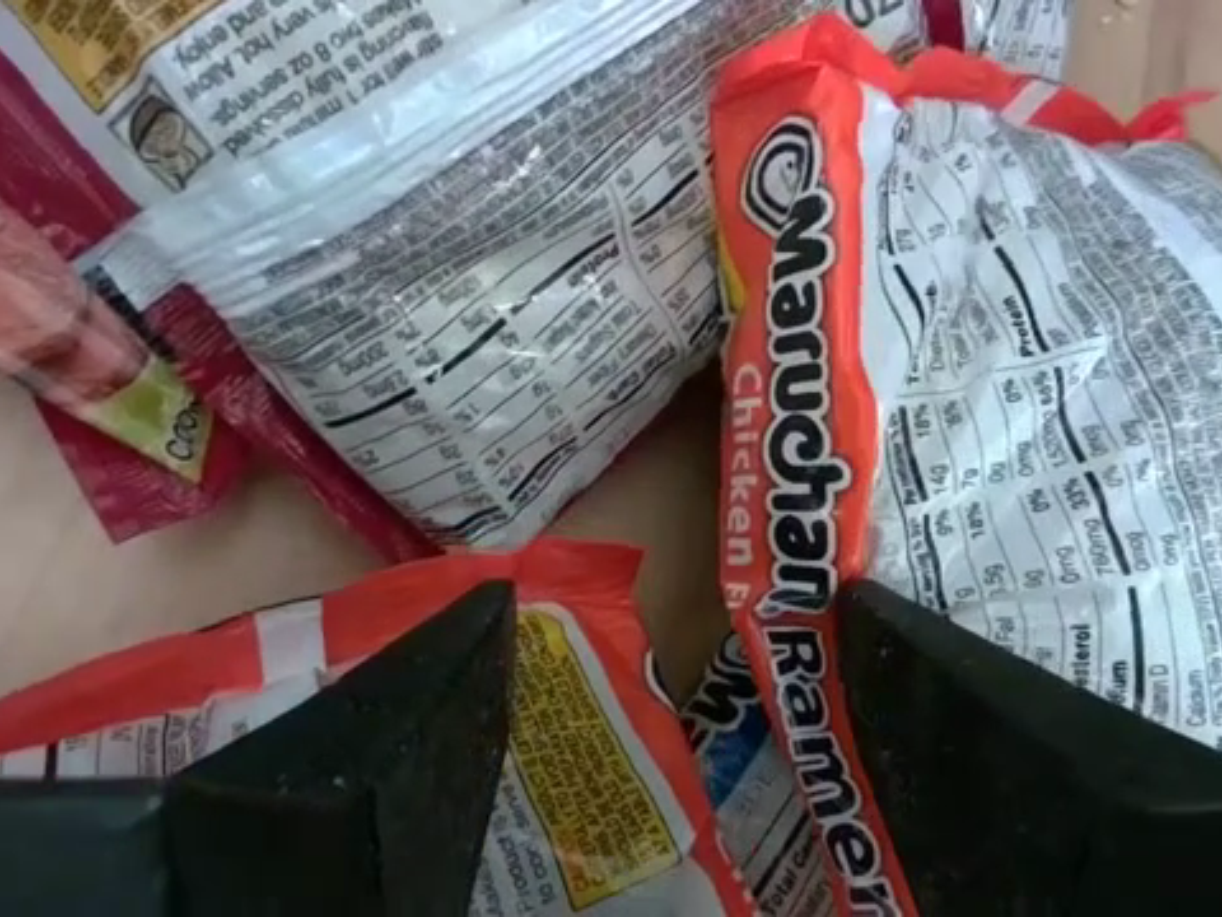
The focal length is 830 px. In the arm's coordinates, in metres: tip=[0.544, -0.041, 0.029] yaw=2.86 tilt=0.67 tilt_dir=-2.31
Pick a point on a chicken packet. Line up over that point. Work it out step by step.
Chicken packet: pixel (793, 561)
Spot straight below the gripper: (647, 615)
Error right in the image ≈ 0.014 m
Error up in the image ≈ 0.007 m
Image right, in the arm's axes = (cos(yaw), sin(yaw)) = (cos(2.86), sin(2.86)) = (-0.961, 0.278)
Image up, in the arm's axes = (-sin(yaw), cos(yaw)) = (-0.278, -0.961)
Move = error right · image right + error up · image up = 0.014 · (-0.961, 0.278) + 0.007 · (-0.278, -0.961) = (-0.015, -0.003) m
Goal = tip + move = (0.544, -0.041) + (-0.015, -0.003) = (0.529, -0.044) m
Length of the move = √((-0.015)² + (-0.003)²) = 0.015 m
Already lined up (within 0.02 m)? 0.015 < 0.02, so yes
